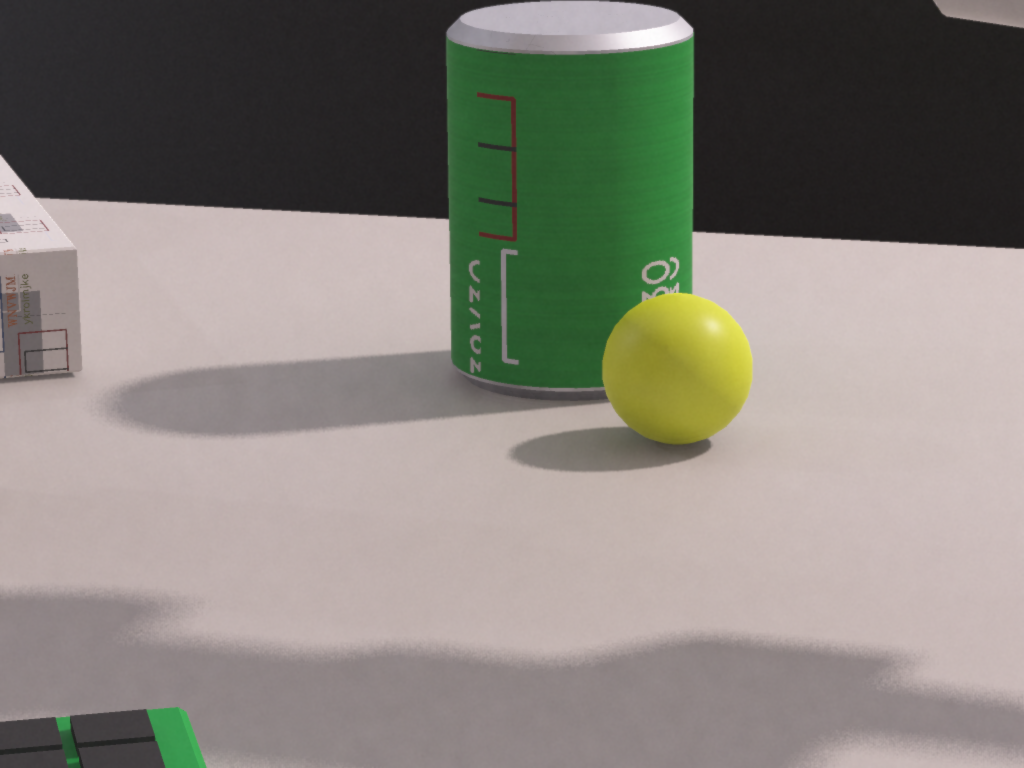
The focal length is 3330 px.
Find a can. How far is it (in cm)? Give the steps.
Location: (564, 185)
Opposite edges: (449, 201), (692, 201)
Size in pixels = 692 - 449 = 243 px
True size ~ 7.3 cm
Depth = focal length * true size / size in pixels = 3330 * 7.3 / 243 = 100.0 cm
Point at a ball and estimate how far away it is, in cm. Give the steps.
Location: (677, 368)
Opposite edges: (677, 293), (677, 443)
Size in pixels = 443 - 293 = 150 px
True size ~ 4.2 cm
Depth = focal length * true size / size in pixels = 3330 * 4.2 / 150 = 93.2 cm
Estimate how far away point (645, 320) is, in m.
0.931
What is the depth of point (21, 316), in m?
1.016
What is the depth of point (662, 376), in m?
0.924
